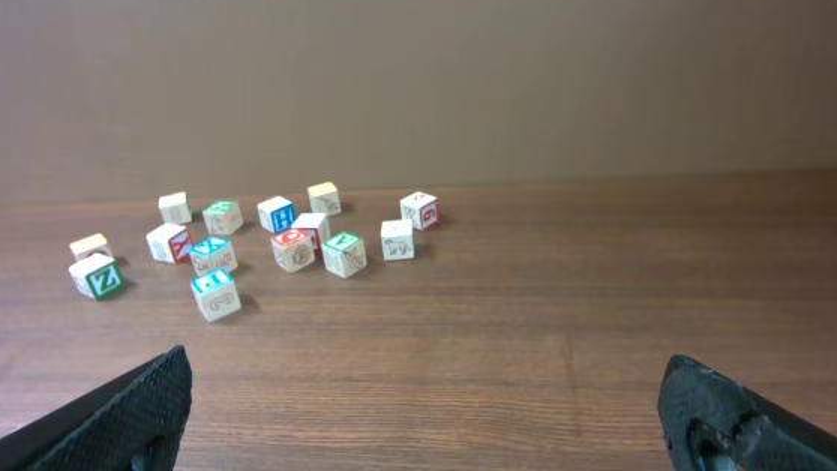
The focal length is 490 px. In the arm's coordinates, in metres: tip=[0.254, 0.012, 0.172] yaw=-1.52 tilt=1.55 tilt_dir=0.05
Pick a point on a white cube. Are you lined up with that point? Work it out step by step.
White cube: at (215, 290)
Going straight down, the gripper lands: below the picture
Offset right in the picture: about -0.193 m
Offset up in the picture: about 0.264 m
Picture right, in the arm's axes = (cos(yaw), sin(yaw)) = (cos(-1.52), sin(-1.52)) = (0.051, -0.999)
Picture up, in the arm's axes = (-sin(yaw), cos(yaw)) = (0.999, 0.051)
Move = offset right * picture right + offset up * picture up = -0.193 * (0.051, -0.999) + 0.264 * (0.999, 0.051) = (0.254, 0.206) m
Goal = tip + move = (0.254, 0.012) + (0.254, 0.206) = (0.508, 0.218) m
Length of the move = sqrt(0.254^2 + 0.206^2) = 0.327 m
Lined up (within 0.02 m)? 0.327 >= 0.02, so no
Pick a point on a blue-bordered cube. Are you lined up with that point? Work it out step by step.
Blue-bordered cube: at (212, 252)
Going straight down, the gripper lands: below the picture
Offset right in the picture: about -0.219 m
Offset up in the picture: about 0.324 m
Picture right, in the arm's axes = (cos(yaw), sin(yaw)) = (cos(-1.52), sin(-1.52)) = (0.051, -0.999)
Picture up, in the arm's axes = (-sin(yaw), cos(yaw)) = (0.999, 0.051)
Move = offset right * picture right + offset up * picture up = -0.219 * (0.051, -0.999) + 0.324 * (0.999, 0.051) = (0.313, 0.235) m
Goal = tip + move = (0.254, 0.012) + (0.313, 0.235) = (0.567, 0.247) m
Length of the move = sqrt(0.313^2 + 0.235^2) = 0.391 m
Lined up (within 0.02 m)? 0.391 >= 0.02, so no
